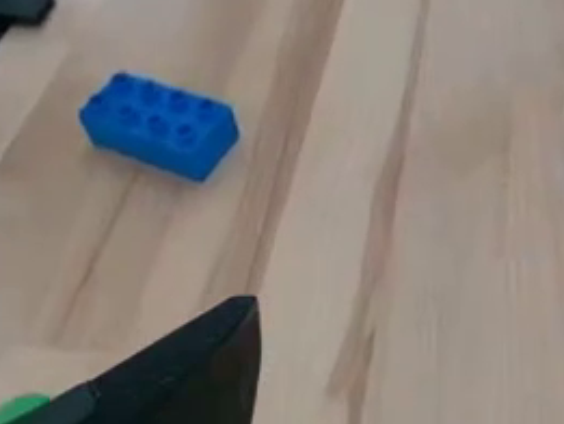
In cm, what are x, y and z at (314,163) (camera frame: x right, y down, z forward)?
(1.5, -2.1, 30.6)

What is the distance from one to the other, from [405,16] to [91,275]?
20.0cm

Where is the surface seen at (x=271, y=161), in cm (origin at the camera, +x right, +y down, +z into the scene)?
(-0.4, -2.2, 31.1)

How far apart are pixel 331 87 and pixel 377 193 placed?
70 millimetres

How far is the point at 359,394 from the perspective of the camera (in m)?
0.238

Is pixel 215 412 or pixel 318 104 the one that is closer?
pixel 215 412

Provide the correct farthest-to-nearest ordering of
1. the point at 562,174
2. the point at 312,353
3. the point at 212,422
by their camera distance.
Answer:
1. the point at 562,174
2. the point at 312,353
3. the point at 212,422

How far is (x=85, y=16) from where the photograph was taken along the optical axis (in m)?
0.400

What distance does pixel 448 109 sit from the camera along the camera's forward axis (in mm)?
313

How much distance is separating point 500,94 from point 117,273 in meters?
0.184

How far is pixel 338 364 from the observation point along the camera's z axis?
0.246 meters

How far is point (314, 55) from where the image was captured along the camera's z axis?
351mm

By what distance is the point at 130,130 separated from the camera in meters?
0.311

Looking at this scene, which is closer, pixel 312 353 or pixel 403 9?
pixel 312 353

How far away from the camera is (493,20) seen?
1.138 feet

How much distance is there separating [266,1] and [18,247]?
18.2cm

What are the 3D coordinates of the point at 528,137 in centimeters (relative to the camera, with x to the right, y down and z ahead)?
(10.8, -3.3, 29.5)

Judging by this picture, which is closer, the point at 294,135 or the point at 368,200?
the point at 368,200

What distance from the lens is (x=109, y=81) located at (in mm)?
362

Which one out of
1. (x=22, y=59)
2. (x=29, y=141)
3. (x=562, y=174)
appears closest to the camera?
(x=562, y=174)

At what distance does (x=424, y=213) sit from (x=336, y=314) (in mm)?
57

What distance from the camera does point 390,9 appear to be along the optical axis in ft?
1.195

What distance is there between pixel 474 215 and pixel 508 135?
0.156 ft
